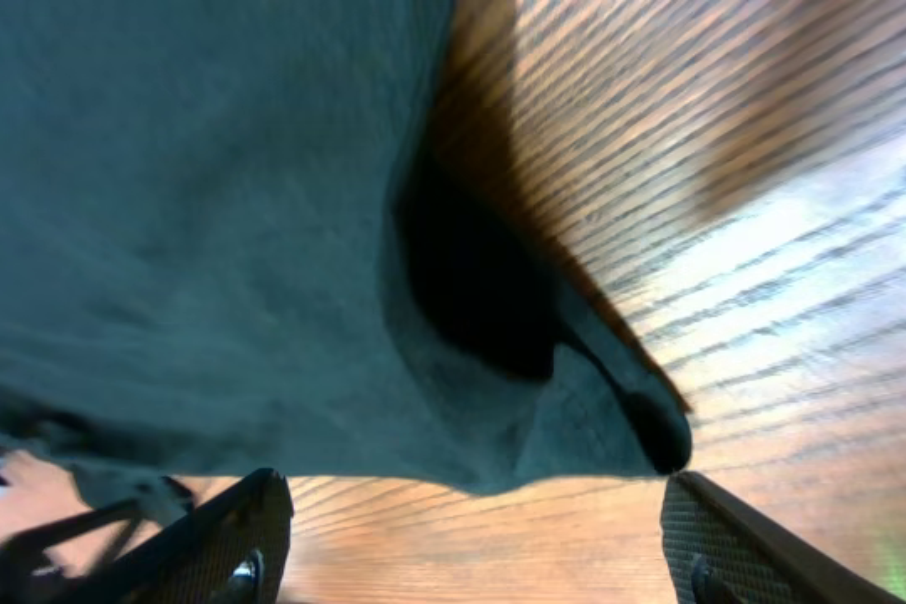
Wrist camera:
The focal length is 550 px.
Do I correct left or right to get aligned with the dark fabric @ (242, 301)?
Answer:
It's left for the dark fabric.
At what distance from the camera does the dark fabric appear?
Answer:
Around 17.6 centimeters.
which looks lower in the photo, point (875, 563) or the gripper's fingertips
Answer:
In the photo, point (875, 563) appears lower than the gripper's fingertips.
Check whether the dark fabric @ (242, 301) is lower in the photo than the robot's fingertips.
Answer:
No.
